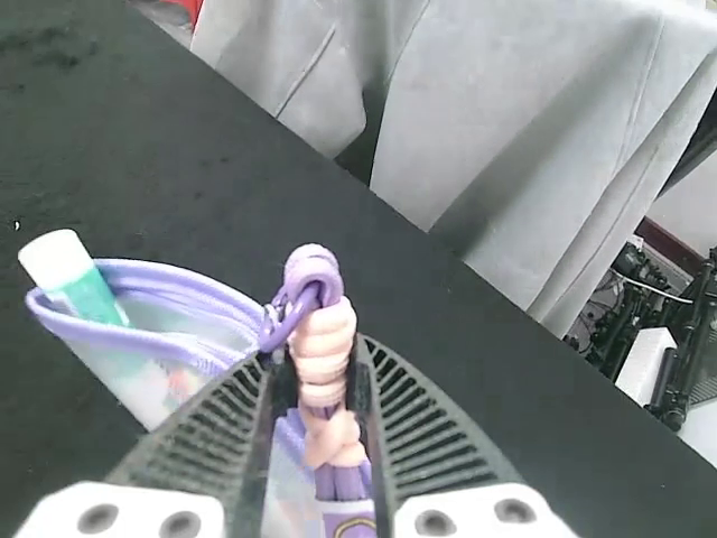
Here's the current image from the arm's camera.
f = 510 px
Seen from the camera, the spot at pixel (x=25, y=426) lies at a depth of 34cm.
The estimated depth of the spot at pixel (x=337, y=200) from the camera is 51cm.
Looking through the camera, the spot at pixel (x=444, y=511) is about 8cm away.
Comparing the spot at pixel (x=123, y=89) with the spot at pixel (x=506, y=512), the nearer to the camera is the spot at pixel (x=506, y=512).
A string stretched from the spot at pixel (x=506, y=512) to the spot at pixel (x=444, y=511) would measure 1cm.
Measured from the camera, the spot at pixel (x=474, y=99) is 54cm away.
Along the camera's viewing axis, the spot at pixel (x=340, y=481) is 13cm out.
